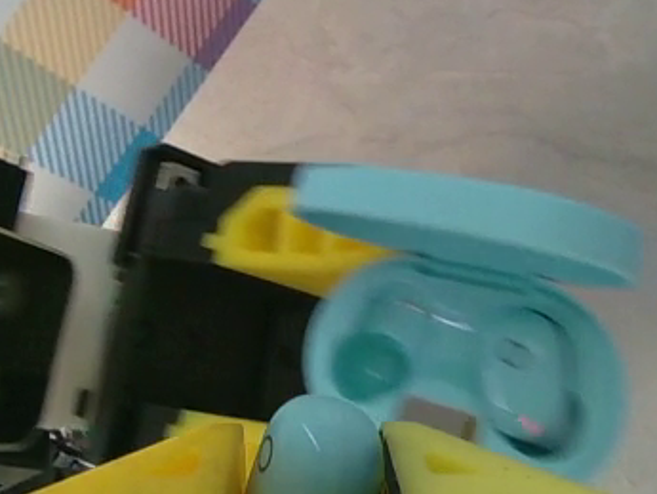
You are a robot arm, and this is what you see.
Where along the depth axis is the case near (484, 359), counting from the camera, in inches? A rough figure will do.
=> 5 inches
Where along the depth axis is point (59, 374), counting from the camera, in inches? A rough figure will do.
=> 7 inches
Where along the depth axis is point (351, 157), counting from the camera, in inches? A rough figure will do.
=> 22 inches
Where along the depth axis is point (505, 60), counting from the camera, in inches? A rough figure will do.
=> 20 inches
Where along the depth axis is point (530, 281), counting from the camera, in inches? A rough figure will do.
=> 5 inches
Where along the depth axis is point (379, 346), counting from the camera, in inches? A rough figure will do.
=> 6 inches
